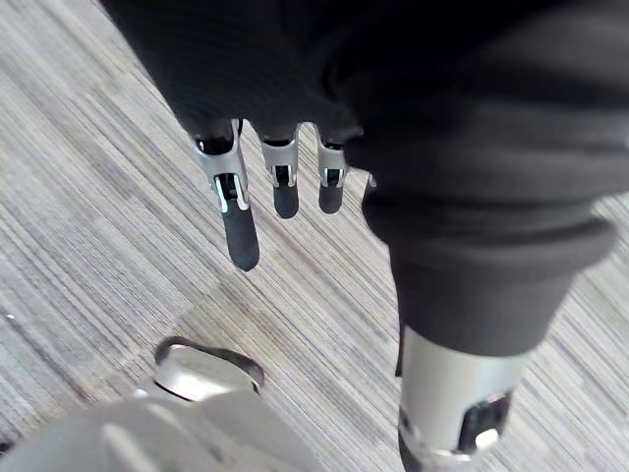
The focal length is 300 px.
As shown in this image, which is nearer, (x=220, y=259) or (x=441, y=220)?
(x=441, y=220)

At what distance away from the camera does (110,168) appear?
541 mm

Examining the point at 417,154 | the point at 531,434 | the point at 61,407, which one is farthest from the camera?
the point at 531,434

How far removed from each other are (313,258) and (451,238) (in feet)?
1.757

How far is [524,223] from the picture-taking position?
0.059 meters

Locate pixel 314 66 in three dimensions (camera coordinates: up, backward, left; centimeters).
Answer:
(3.7, -6.2, 0.2)

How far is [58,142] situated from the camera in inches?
20.86

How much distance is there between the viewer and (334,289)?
593mm

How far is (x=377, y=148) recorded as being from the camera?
6.1cm

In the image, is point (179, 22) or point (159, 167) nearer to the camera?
point (179, 22)

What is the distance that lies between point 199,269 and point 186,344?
130 millimetres

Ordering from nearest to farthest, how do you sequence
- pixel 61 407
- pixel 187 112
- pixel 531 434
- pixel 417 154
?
pixel 417 154 → pixel 187 112 → pixel 61 407 → pixel 531 434

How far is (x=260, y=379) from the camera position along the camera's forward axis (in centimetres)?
53.1

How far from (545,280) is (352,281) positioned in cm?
54.3

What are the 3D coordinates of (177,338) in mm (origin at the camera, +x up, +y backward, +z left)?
(-159, -517, 250)

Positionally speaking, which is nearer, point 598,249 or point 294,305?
point 598,249

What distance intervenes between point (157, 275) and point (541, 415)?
0.833 m

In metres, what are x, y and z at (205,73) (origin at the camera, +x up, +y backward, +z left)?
(0.041, -0.072, 0.028)

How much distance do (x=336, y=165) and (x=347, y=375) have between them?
0.497 meters

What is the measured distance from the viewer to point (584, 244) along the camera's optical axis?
62mm

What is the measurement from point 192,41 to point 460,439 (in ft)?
0.371

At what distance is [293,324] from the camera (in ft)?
1.846

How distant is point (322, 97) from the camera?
0.070m
